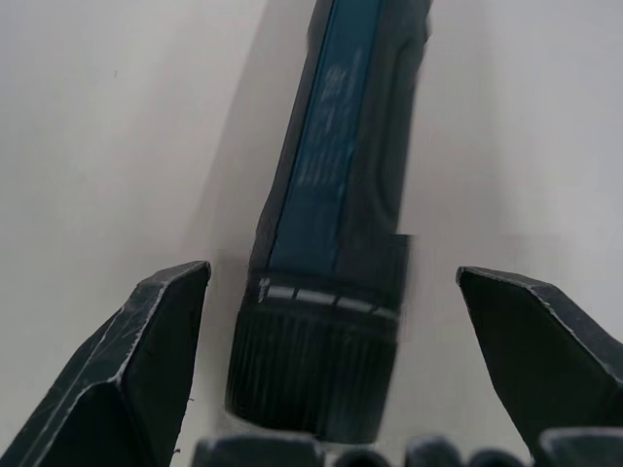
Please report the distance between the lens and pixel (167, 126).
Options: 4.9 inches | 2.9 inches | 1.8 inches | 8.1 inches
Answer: 4.9 inches
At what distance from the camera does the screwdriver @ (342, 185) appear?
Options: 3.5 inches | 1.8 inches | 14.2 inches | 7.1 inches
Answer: 3.5 inches
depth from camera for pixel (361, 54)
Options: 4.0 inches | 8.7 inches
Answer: 4.0 inches
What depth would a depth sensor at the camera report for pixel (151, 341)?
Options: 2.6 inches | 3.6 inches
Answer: 2.6 inches
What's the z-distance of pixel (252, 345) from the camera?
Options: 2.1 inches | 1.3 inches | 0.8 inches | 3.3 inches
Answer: 3.3 inches
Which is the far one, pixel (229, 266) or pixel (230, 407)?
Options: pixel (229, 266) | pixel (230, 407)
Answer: pixel (229, 266)
